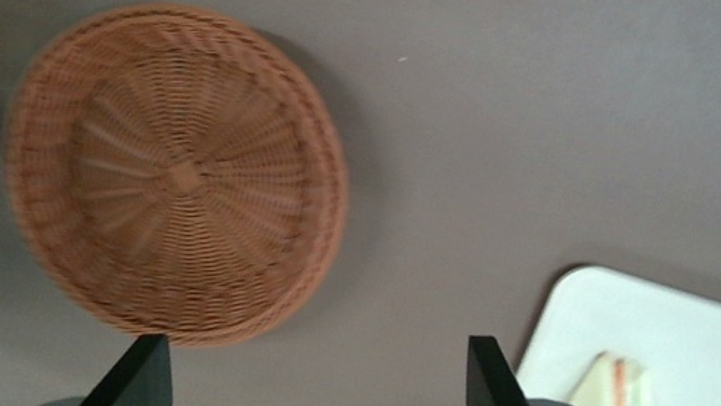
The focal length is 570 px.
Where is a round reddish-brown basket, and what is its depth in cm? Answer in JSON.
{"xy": [179, 179], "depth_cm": 51.1}
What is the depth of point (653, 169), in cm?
48.4
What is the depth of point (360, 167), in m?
0.507
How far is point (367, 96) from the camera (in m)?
0.492
